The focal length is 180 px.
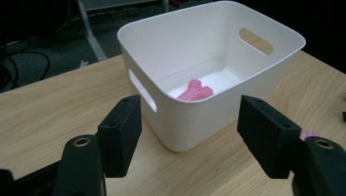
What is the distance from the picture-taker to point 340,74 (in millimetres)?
464

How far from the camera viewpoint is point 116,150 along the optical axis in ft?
0.232

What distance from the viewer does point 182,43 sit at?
0.362 meters

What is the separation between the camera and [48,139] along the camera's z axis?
294mm

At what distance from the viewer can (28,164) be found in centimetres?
26.7

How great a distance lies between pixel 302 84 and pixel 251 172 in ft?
0.927

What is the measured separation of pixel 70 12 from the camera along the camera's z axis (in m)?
1.632

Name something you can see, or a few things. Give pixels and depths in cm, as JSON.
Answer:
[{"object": "pink spiky toy", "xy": [195, 90], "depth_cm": 34.0}]

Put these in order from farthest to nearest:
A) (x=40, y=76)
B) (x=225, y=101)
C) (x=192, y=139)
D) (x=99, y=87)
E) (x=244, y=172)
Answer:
(x=40, y=76) → (x=99, y=87) → (x=244, y=172) → (x=192, y=139) → (x=225, y=101)

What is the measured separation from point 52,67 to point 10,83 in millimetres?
269

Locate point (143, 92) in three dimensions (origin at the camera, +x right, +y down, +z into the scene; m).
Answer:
(-0.045, -0.009, 0.275)

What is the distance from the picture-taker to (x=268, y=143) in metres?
0.076

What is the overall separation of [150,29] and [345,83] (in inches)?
19.67

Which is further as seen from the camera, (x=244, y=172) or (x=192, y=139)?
(x=244, y=172)

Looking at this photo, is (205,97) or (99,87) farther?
(99,87)

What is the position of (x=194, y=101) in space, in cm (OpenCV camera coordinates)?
(2.3, 0.4, 17.8)

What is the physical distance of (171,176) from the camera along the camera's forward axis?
0.896 ft

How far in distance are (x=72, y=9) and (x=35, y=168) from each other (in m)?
1.798
